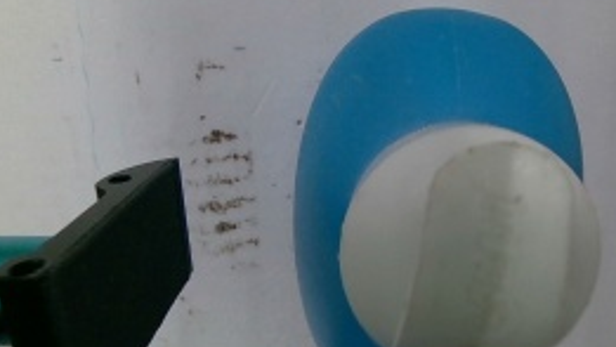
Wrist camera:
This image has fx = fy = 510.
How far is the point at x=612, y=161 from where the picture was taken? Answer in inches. 9.3
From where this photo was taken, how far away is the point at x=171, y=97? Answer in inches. 10.1
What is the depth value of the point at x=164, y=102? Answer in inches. 10.1
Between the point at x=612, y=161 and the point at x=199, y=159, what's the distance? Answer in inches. 8.0
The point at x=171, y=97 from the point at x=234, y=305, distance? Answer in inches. 4.3
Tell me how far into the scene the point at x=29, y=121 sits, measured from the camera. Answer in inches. 10.5
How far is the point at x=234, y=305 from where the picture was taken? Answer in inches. 10.6
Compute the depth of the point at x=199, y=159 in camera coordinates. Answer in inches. 10.2
